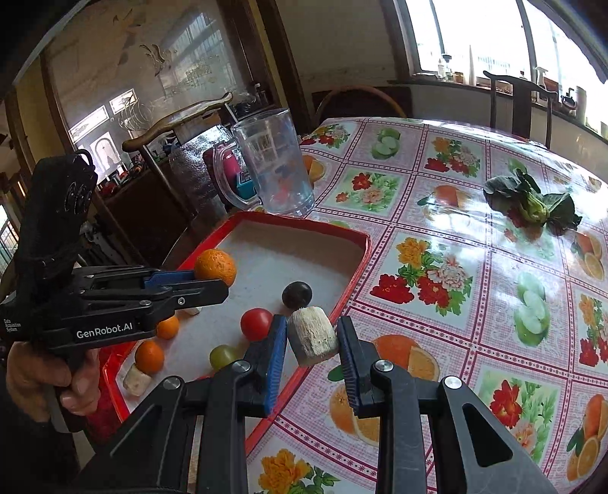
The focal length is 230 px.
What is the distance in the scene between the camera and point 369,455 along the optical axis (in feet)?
0.384

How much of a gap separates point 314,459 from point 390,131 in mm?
487

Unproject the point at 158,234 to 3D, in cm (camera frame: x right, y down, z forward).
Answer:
(-79.2, -13.9, 103.6)

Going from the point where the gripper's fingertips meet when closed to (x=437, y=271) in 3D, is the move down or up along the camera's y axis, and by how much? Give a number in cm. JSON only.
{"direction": "up", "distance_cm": 2.6}

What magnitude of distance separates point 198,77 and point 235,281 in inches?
56.02

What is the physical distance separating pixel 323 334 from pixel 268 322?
9.5cm

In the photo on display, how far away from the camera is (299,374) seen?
151mm

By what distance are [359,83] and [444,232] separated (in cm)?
163.4

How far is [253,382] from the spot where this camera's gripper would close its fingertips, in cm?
5.9

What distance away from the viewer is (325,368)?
176mm

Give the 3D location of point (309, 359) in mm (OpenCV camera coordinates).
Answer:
(0, 47, 105)

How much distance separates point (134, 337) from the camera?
0.299 ft

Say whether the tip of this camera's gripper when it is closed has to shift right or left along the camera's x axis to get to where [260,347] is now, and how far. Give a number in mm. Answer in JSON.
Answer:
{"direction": "left", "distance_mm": 22}

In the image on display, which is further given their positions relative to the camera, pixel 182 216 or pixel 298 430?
pixel 182 216

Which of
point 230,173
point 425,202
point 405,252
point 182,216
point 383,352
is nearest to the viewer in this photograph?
point 383,352

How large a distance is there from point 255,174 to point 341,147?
19.0cm

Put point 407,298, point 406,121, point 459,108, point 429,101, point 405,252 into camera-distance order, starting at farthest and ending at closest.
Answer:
1. point 429,101
2. point 459,108
3. point 406,121
4. point 405,252
5. point 407,298

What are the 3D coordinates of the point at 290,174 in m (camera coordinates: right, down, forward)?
(-0.025, -0.113, 0.292)

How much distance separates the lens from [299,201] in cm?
32.2

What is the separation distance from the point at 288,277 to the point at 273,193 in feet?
0.414

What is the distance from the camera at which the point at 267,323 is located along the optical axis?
0.191m

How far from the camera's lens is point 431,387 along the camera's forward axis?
0.067 m

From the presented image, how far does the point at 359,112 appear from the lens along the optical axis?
1.441 m

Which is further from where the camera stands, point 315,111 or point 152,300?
point 315,111

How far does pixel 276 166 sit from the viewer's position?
0.279 m

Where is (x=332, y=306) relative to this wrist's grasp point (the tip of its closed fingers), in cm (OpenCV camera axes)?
(2.0, 0.5, 8.5)

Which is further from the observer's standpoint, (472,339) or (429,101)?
(429,101)
